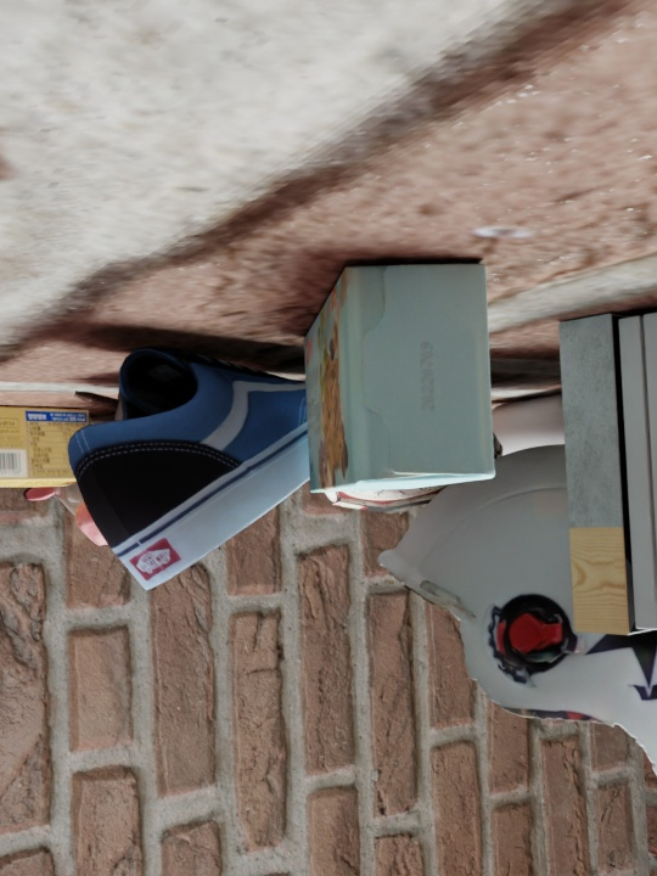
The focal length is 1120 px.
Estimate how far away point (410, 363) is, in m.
0.425
